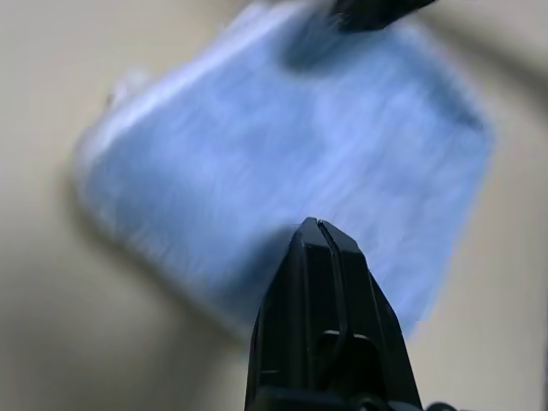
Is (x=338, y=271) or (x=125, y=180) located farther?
(x=125, y=180)

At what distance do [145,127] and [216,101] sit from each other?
0.032 metres

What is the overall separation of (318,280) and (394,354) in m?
0.023

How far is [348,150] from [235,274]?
0.079 meters

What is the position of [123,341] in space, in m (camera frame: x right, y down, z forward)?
(-0.054, 0.049, 0.144)

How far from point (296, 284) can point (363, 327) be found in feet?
0.060

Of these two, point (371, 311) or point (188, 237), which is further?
point (188, 237)

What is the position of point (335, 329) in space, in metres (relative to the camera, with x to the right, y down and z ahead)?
(0.012, 0.025, 0.079)

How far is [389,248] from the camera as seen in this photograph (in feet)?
0.530

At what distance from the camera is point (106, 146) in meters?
0.140

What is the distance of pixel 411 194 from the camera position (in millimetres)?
176

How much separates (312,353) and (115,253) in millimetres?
111

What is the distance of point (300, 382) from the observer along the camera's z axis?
69 mm

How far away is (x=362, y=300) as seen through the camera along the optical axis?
3.48 inches

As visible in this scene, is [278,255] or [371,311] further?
[278,255]

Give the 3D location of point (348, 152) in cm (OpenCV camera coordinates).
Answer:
(3.4, -2.4, 17.8)

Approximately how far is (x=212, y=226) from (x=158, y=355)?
51mm

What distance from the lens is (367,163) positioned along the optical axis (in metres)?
0.177

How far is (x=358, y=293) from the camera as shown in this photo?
3.55 inches

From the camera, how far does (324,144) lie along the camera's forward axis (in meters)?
0.178

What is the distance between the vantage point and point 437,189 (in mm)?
183
